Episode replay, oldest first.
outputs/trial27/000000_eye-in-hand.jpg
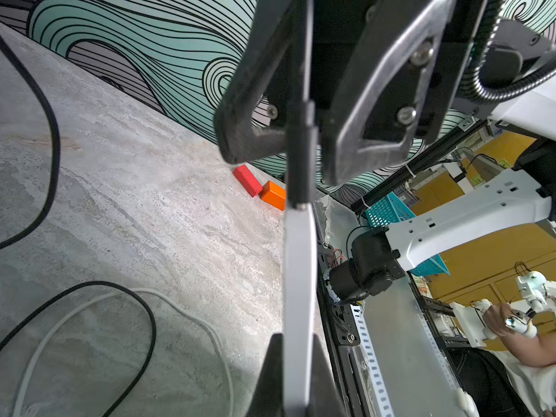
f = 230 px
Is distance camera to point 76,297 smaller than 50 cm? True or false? True
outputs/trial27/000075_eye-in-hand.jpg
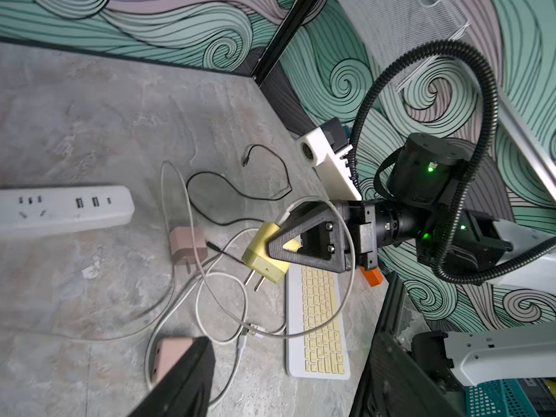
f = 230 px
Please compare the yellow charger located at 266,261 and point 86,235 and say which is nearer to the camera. The yellow charger located at 266,261
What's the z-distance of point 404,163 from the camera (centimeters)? Around 24.2 cm
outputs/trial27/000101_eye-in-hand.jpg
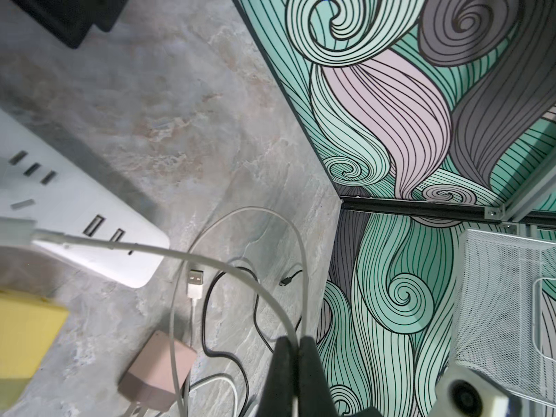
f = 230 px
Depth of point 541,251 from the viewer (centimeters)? Around 42.7 cm
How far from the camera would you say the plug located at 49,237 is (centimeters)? Around 12.7 cm
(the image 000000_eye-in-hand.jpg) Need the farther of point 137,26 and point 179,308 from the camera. Point 137,26
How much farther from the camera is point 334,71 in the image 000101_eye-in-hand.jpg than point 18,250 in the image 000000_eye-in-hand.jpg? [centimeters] 13.2 cm
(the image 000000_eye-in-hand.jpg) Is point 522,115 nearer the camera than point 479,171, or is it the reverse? Point 522,115
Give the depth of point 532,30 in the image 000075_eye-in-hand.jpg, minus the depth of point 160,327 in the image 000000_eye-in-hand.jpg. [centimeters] 18.6 cm
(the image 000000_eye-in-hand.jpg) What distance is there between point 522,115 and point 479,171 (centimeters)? Around 62.7 cm
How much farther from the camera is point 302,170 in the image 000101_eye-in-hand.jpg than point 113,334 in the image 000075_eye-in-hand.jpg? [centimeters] 16.9 cm
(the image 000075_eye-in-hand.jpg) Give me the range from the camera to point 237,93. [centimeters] Around 62.5 cm
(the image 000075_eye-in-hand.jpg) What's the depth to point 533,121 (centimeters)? Around 45.9 cm
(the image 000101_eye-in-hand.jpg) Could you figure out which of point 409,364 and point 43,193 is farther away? Point 409,364
